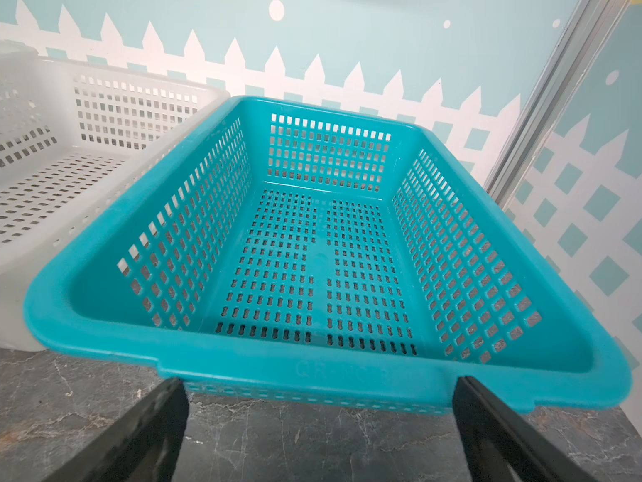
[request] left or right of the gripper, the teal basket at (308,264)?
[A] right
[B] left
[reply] [B] left
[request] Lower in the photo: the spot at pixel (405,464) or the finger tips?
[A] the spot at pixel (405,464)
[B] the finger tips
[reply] [A] the spot at pixel (405,464)
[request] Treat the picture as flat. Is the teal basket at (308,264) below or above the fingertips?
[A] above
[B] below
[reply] [A] above
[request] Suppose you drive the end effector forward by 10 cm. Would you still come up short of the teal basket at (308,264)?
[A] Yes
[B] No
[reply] [A] Yes
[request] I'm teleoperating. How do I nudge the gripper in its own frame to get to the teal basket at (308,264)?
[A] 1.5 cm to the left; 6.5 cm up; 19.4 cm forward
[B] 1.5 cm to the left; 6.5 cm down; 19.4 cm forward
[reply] [B] 1.5 cm to the left; 6.5 cm down; 19.4 cm forward
